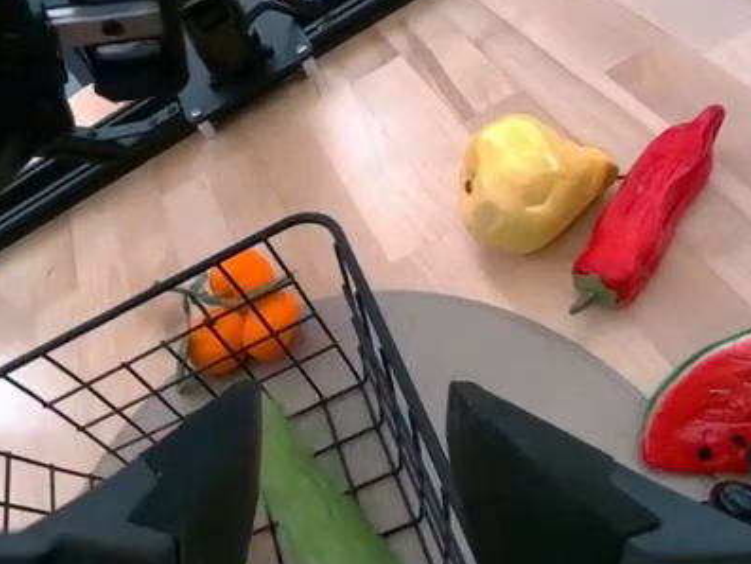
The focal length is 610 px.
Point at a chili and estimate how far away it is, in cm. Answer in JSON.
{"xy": [666, 176], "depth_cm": 33.1}
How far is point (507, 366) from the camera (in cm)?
34.3
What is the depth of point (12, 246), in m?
0.610
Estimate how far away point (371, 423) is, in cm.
35.7
